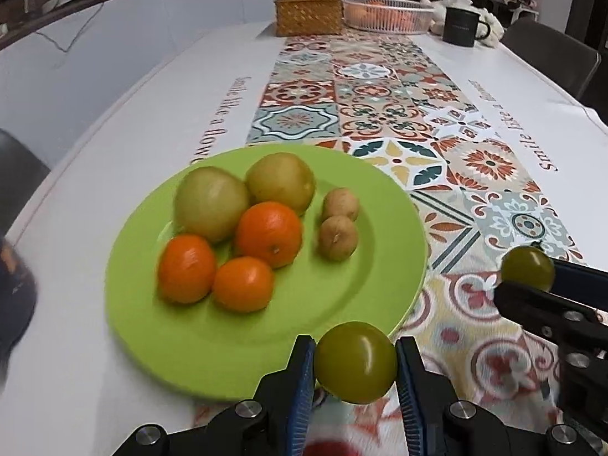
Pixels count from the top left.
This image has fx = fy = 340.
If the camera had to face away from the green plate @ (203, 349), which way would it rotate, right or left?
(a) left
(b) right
b
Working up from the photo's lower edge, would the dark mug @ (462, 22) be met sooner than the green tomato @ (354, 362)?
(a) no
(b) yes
a
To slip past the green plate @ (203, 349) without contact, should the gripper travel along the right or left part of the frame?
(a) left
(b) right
b
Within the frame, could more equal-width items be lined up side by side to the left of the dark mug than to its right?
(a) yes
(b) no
a
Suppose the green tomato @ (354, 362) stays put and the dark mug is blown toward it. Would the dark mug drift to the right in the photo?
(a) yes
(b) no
b
